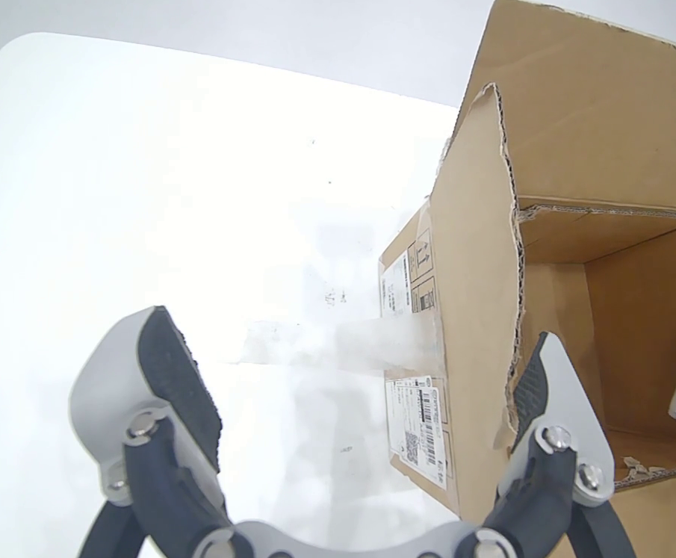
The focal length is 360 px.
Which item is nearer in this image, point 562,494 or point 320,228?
point 562,494

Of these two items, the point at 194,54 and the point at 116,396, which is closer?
the point at 116,396

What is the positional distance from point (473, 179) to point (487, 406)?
0.395 feet

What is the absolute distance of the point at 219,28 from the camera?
1.535 ft

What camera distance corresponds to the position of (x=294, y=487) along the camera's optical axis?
0.349m

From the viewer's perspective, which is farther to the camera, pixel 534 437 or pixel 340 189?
pixel 340 189

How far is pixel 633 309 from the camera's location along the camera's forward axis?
0.400 m

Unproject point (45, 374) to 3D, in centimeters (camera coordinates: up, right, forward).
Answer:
(-9.1, -28.2, 33.7)

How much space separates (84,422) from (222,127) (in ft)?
1.359

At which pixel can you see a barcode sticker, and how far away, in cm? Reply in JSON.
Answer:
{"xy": [423, 423], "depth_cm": 27.2}

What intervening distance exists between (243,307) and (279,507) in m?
0.211

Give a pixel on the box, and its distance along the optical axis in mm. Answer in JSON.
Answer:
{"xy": [467, 311], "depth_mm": 195}

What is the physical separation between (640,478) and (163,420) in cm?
35.1

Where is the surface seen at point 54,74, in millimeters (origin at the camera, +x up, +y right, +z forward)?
(228, -315, 414)

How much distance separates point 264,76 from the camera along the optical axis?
0.455 meters

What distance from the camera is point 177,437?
0.080 m

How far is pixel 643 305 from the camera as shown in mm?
388

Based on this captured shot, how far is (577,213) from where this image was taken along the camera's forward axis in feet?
1.013

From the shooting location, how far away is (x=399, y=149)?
464 mm
